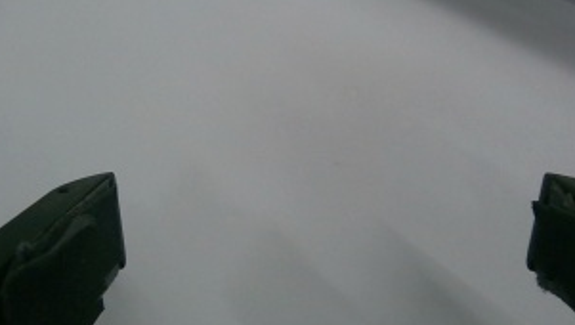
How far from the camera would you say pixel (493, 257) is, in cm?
12.9 cm.
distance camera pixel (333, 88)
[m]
0.167 m.
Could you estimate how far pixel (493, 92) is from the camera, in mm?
161 mm.
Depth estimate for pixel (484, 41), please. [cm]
17.6 cm.
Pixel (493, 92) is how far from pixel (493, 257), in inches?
2.7 in.
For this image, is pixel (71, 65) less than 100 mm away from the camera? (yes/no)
No.
